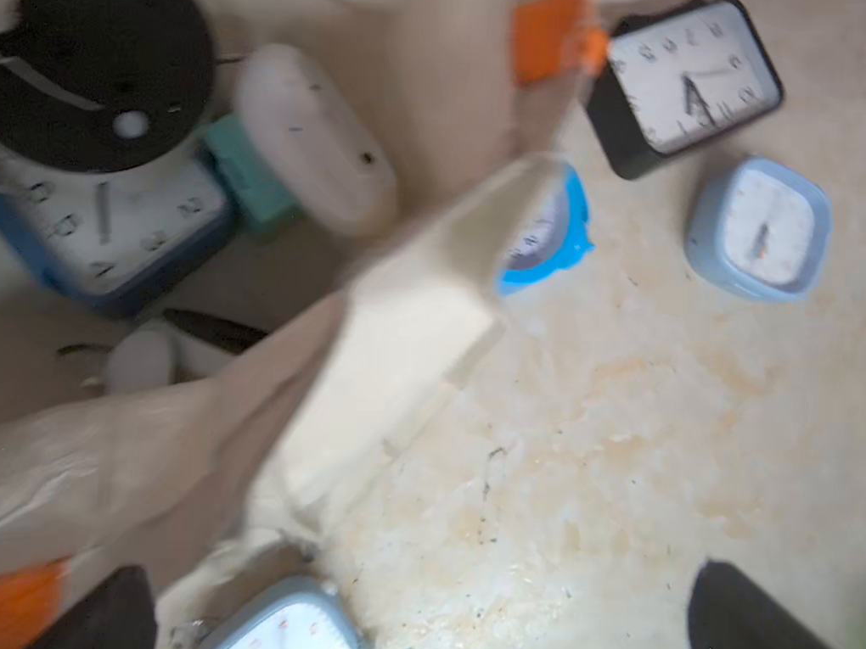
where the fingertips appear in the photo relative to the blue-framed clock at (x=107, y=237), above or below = below
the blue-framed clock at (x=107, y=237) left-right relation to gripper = left
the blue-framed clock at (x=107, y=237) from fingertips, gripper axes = left 17.3 cm; down 3.8 cm; forward 22.9 cm
